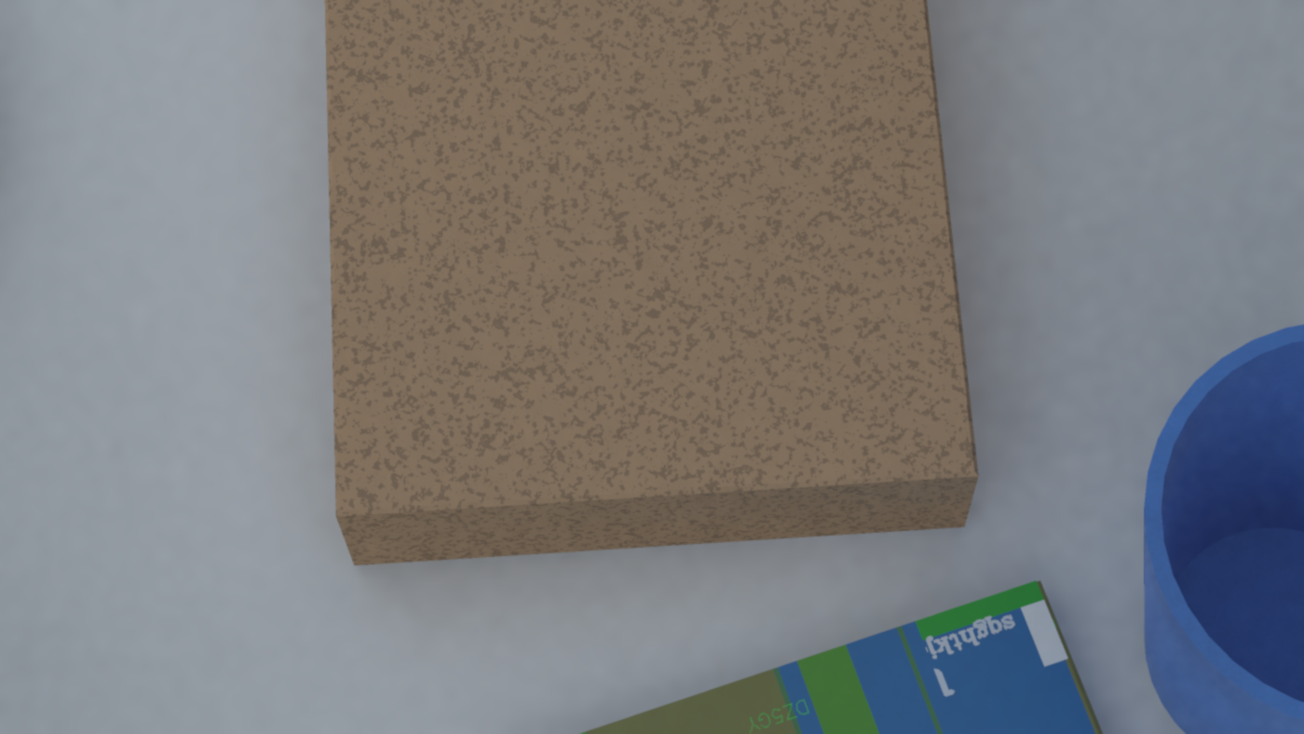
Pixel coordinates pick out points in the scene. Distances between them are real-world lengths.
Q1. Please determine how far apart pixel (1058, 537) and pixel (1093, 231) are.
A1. It comes to 6.9 cm.

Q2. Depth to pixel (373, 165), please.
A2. The camera is 57.8 cm from pixel (373, 165).

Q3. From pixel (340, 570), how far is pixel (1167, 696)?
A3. 16.6 cm

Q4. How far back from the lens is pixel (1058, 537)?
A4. 58.2 cm or so.

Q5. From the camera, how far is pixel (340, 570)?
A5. Roughly 58.1 cm.

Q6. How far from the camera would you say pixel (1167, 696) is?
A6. I'd estimate 55.6 cm.

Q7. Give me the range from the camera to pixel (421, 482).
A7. Maybe 55.3 cm.

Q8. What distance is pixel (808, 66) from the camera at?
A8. 58.5 cm.

